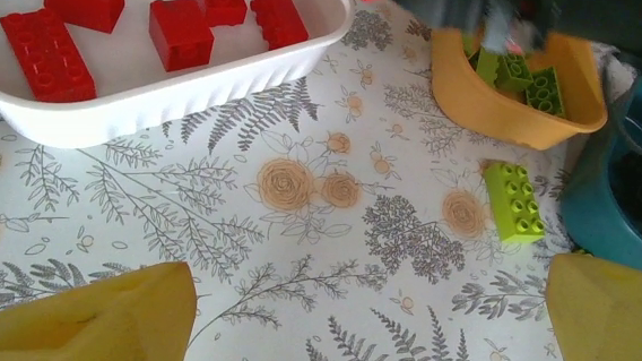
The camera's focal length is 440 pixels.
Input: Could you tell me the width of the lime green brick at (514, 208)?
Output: ~3.6 cm.
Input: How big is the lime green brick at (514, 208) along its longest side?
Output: ~6.7 cm.
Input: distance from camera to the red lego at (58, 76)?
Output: ~26.3 cm.
